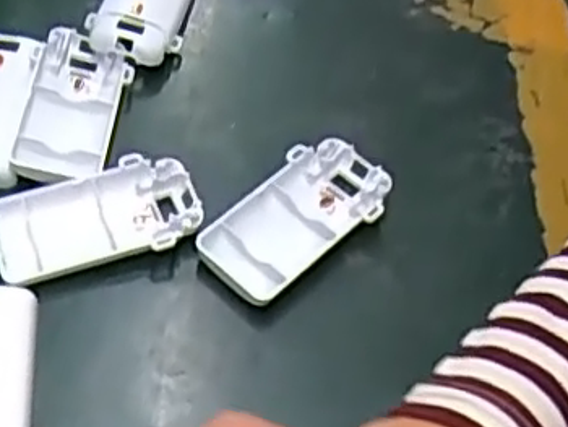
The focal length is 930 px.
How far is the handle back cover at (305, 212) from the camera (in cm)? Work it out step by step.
Edge pixels: (226, 285), (364, 158)
Physical size ≈ 8.7 cm
Size in pixels = sqrt((364 - 226)^2 + (285 - 158)^2) = 188 px
Depth = focal length * physical size / size in pixels = 930 * 8.7 / 188 = 43.0 cm
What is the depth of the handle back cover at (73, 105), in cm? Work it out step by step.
Edge pixels: (83, 36), (35, 182)
Physical size ≈ 7.7 cm
Size in pixels = sqrt((83 - 35)^2 + (182 - 36)^2) = 154 px
Depth = focal length * physical size / size in pixels = 930 * 7.7 / 154 = 46.5 cm
